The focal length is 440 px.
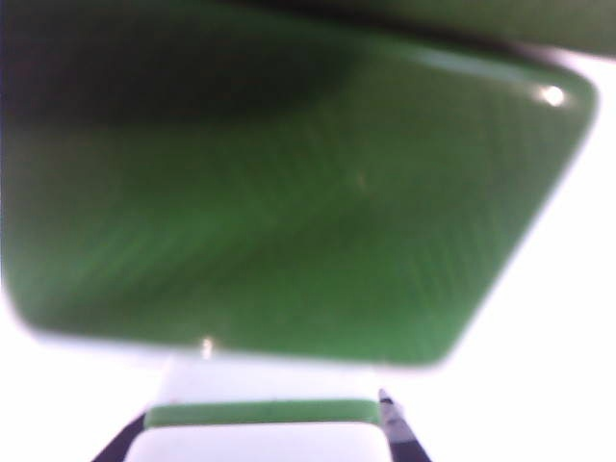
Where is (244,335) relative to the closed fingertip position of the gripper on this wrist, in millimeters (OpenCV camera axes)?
(-8, -13, 9)

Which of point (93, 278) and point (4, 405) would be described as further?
point (4, 405)

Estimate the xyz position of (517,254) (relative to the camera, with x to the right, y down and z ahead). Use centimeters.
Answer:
(4.4, 0.5, 9.6)

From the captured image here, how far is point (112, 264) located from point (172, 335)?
0.02m

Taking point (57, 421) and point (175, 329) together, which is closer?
point (175, 329)

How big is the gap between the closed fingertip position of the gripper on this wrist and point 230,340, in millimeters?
19

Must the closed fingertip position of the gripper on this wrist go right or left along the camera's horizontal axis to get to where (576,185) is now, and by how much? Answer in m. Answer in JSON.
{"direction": "right", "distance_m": 0.061}

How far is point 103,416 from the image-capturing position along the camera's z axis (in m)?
0.12

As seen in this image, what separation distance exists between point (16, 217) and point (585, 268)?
0.391ft

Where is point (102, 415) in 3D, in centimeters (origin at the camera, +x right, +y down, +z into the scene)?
(-6.0, 5.1, 12.3)

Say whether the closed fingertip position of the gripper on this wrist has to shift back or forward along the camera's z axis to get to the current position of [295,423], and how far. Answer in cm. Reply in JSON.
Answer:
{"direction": "back", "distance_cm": 1.9}

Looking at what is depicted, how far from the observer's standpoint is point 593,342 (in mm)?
118

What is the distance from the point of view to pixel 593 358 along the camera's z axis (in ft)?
0.41

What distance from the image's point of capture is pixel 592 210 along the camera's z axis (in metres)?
0.09

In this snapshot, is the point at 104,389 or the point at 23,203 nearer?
the point at 23,203

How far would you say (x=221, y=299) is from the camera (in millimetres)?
98

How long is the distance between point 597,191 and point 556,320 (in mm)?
36

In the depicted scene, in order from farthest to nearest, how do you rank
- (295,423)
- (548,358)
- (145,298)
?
(548,358)
(145,298)
(295,423)

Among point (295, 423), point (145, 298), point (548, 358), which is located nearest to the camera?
point (295, 423)

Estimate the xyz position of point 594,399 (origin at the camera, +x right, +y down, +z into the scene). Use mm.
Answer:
(86, 52, 136)

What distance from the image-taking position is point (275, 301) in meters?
0.10

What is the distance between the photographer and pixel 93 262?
3.58 inches

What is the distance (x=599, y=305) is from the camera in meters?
0.11

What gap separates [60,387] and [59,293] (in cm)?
3.4

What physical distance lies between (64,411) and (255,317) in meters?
0.07

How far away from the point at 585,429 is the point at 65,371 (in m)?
0.16

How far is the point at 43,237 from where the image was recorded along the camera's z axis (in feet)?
0.28
